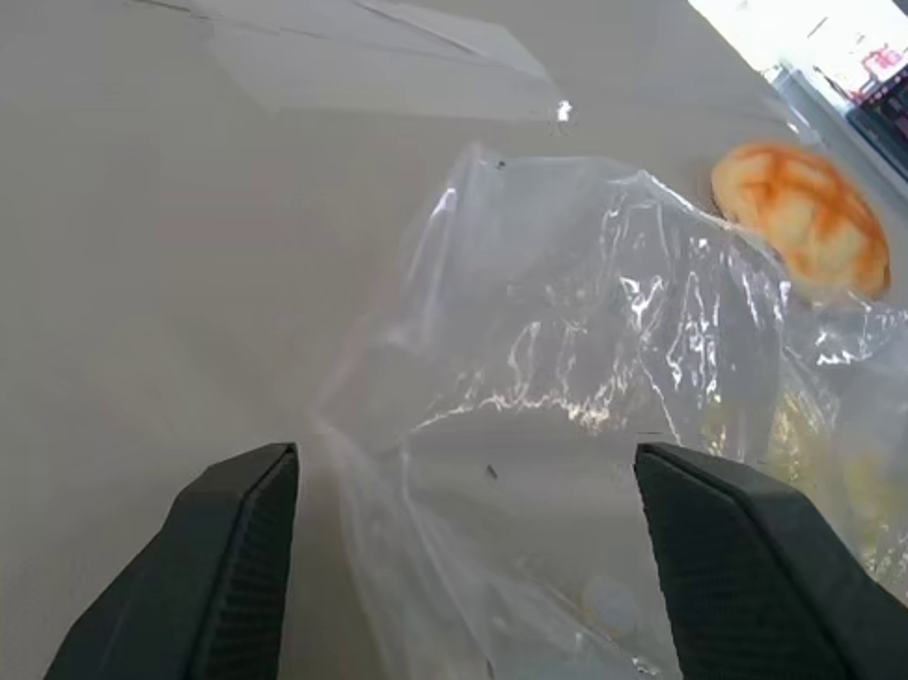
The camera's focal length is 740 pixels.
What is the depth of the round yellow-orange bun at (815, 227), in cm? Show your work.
Physical size ≈ 8.8 cm
Endpoints: (736, 150), (883, 293)
Size in pixels = √((883 - 736)² + (293 - 150)²) = 205 px
Distance = focal length × physical size / size in pixels = 740 × 8.8 / 205 = 31.8 cm
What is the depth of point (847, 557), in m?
0.068
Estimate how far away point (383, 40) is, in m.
0.231
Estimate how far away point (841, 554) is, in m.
0.068
